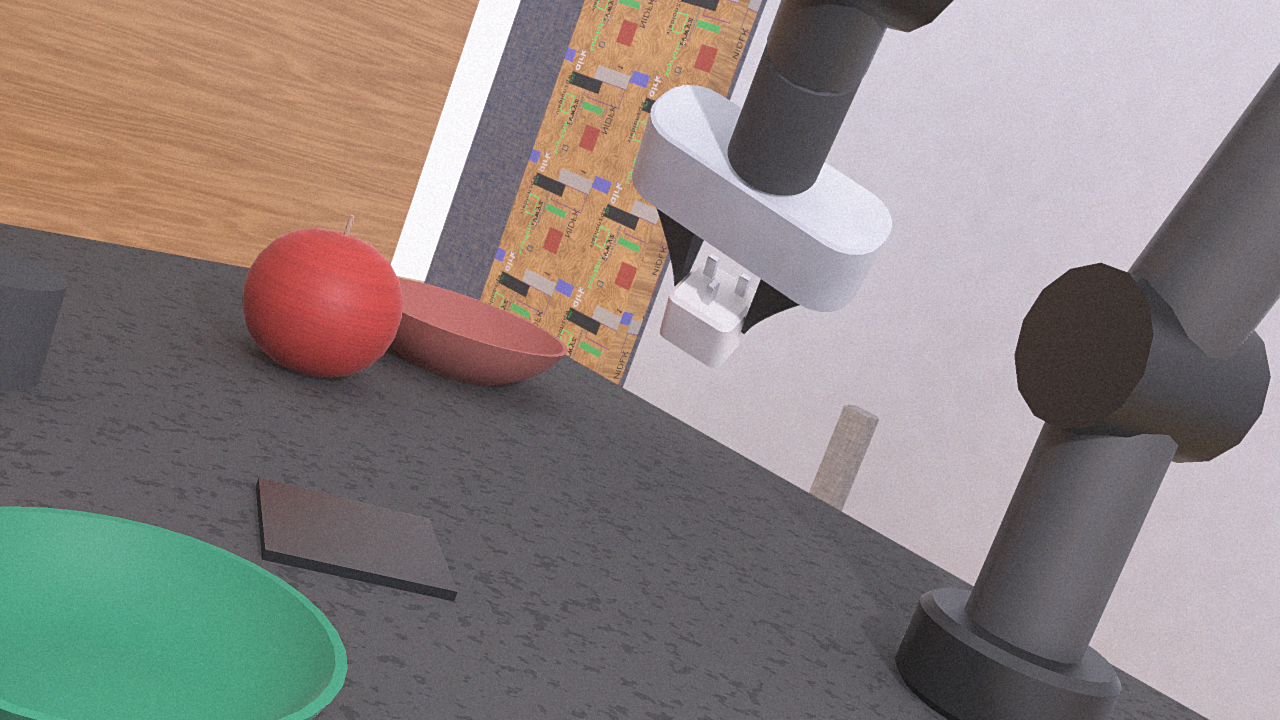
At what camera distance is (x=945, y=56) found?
4066 mm

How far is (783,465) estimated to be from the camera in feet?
14.061

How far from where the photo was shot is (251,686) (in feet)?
1.131

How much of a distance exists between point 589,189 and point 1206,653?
1840 millimetres

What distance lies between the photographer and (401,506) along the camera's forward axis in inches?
21.24

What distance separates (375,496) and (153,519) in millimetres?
111

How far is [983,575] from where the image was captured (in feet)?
1.803

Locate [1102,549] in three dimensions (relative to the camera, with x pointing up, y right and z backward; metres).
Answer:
(-0.072, 0.177, -0.523)

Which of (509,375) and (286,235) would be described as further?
(509,375)

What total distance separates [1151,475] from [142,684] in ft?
1.207

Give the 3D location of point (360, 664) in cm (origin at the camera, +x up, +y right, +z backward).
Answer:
(-8.8, -8.1, -39.7)

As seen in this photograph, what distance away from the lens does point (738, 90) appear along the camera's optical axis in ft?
15.886

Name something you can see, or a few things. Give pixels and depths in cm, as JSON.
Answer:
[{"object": "bowl", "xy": [465, 351], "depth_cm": 74.0}]

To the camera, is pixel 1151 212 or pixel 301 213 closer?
pixel 301 213

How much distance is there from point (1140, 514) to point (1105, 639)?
2.962 meters

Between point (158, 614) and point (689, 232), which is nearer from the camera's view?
point (158, 614)

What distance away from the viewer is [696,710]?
45.2 centimetres

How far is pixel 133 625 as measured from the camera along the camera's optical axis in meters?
0.358
